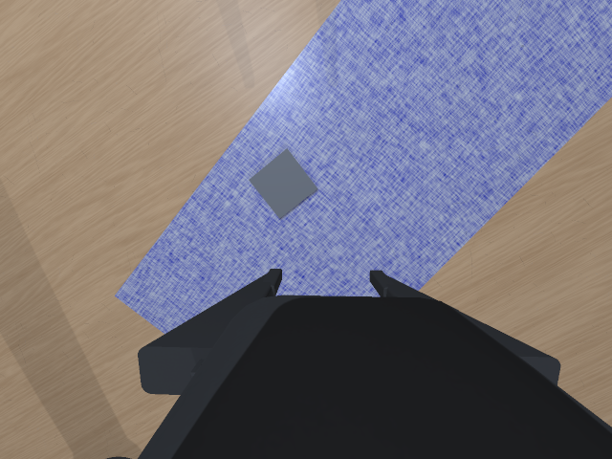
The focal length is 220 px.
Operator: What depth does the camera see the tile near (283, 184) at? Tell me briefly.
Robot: Maybe 20.7 cm.
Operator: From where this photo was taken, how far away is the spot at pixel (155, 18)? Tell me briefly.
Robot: 19.3 cm, roughly.
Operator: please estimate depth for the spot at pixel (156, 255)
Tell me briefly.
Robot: 22.2 cm from the camera.
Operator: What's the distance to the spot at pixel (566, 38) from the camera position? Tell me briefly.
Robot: 18.7 cm.
